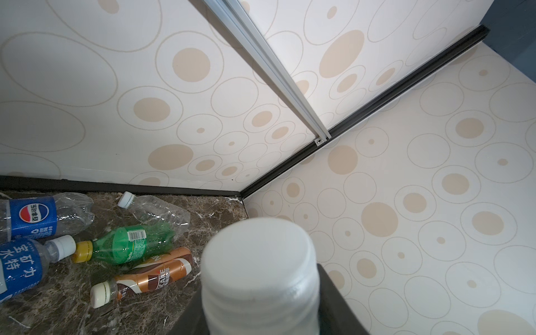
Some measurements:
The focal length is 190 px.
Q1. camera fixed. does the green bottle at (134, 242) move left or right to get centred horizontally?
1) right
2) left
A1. 1

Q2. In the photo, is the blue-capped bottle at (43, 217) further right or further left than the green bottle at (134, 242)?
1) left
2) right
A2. 1

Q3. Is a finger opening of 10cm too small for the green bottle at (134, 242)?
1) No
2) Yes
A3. 1

